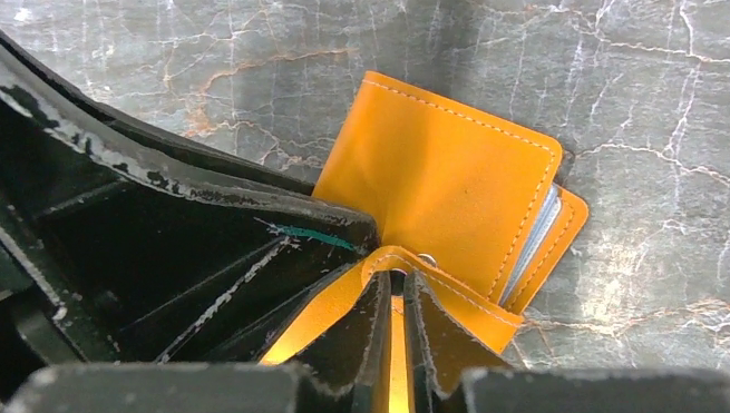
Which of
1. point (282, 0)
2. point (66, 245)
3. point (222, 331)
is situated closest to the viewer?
point (66, 245)

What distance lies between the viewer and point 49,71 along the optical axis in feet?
0.38

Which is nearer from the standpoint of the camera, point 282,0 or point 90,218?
point 90,218

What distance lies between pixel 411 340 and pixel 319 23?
0.13 meters

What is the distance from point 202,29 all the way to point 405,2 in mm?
82

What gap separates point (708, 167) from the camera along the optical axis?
133 millimetres

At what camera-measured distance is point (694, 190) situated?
13.4 cm

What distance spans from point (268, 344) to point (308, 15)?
0.12m

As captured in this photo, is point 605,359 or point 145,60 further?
point 145,60

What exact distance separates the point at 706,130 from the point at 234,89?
0.528ft

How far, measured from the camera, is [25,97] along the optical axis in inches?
2.82

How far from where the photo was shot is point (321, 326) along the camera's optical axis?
0.16 m

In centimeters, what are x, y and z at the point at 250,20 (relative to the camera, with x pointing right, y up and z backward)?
(-4.2, 6.9, -18.7)

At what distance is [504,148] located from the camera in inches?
5.51

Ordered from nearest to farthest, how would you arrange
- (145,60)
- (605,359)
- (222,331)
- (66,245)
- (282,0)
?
1. (66,245)
2. (222,331)
3. (605,359)
4. (282,0)
5. (145,60)

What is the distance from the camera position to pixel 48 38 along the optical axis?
224 millimetres

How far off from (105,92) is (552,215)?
18.8 cm

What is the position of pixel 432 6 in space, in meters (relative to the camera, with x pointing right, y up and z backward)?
(0.023, 0.066, -0.161)

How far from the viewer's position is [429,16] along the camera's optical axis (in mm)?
162

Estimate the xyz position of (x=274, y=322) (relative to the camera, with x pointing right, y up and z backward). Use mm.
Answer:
(-25, -32, -134)

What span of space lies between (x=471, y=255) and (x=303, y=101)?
84 millimetres

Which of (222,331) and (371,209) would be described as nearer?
(222,331)

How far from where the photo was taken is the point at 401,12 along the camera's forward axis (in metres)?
0.17
